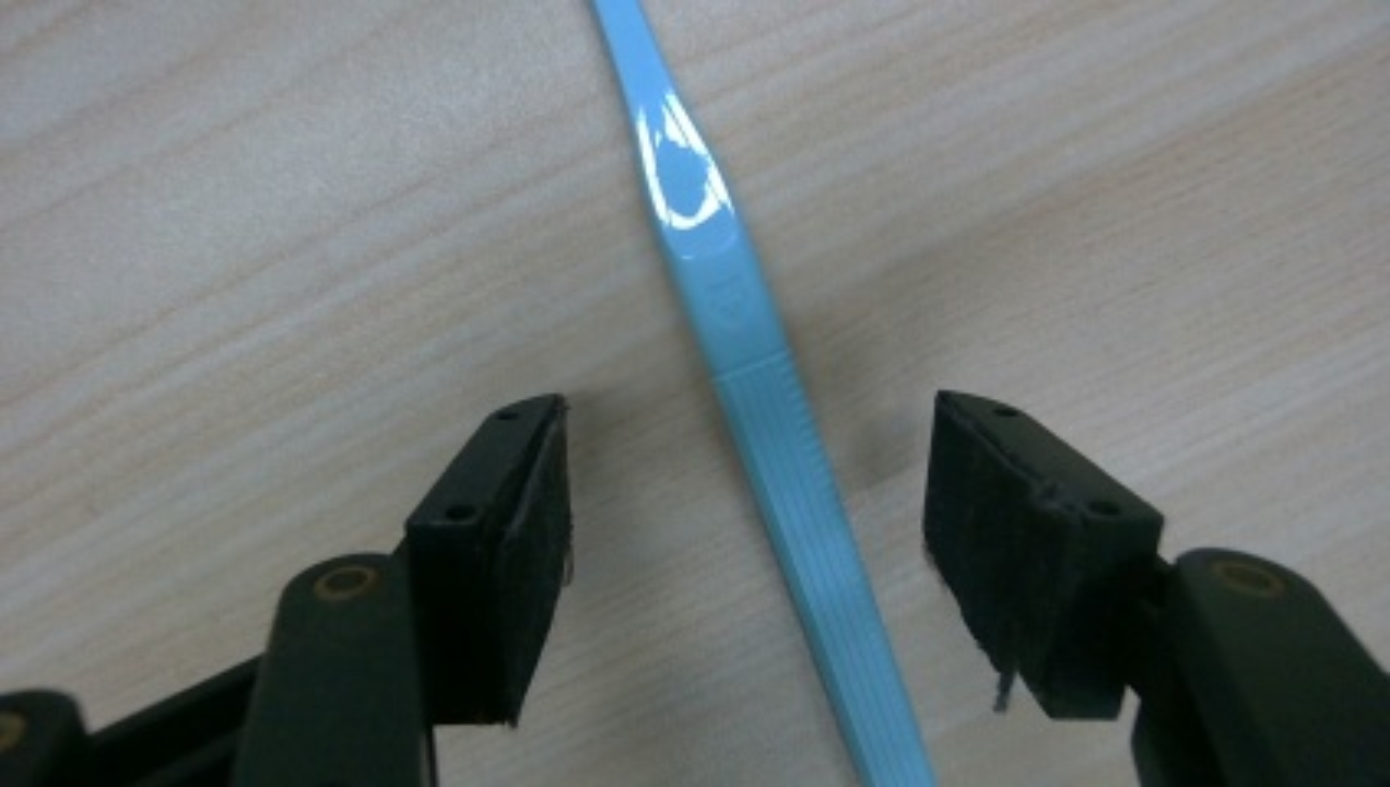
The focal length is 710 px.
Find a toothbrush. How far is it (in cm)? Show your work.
Location: (716, 270)
Opposite edges: (721, 408), (798, 380)
Size in pixels = √((798 - 721)² + (408 - 380)²) = 82 px
True size ≈ 1.3 cm
Distance = focal length × true size / size in pixels = 710 × 1.3 / 82 = 11.3 cm
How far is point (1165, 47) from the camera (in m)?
0.11
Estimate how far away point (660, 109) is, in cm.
10.3
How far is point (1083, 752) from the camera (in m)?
0.14
